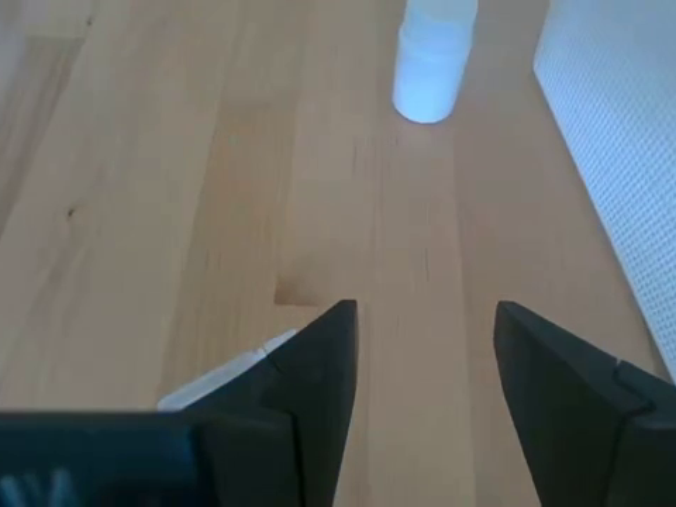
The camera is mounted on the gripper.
Advance the TCP 200 mm along its approach direction: would it remain short of the small white bottle? True or false?
false

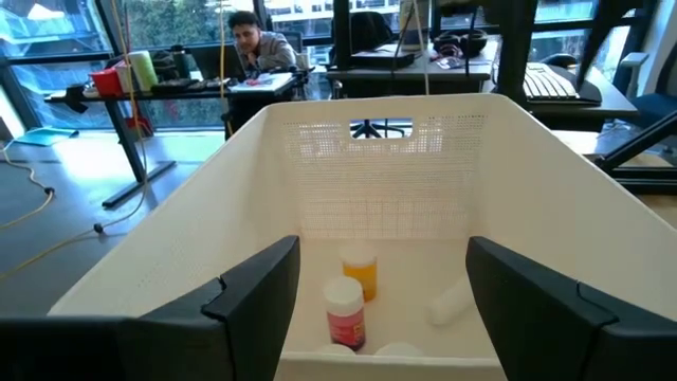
Advance the TCP 200 mm along its approach direction: would it remain short of the bin near (480, 176)? True or false?
true

